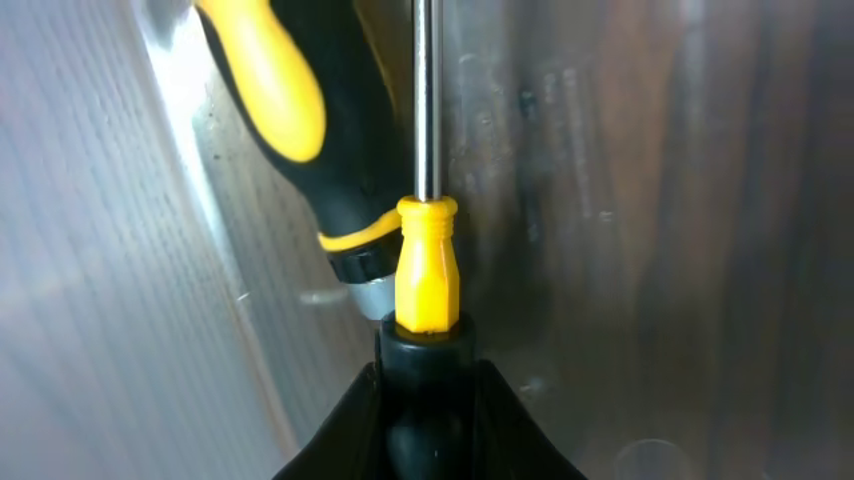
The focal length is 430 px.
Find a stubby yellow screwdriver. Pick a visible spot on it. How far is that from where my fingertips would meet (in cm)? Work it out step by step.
Where the fingertips would meet: at (422, 397), depth ≈ 9.5 cm
Stubby yellow screwdriver: at (291, 52), depth ≈ 7.6 cm
Forward = object depth - fingertip depth = 7.6 - 9.5 = -1.9 cm
Right of the fingertips ≈ -2.3 cm
Down from the fingertips ≈ -6.8 cm
Distance = √(forward² + right² + down²) = √((-1.9)² + (-2.3)² + (-6.8)²) = 7.4 cm
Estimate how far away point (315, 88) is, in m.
0.08
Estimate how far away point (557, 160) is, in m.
0.10
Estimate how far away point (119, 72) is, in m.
0.11
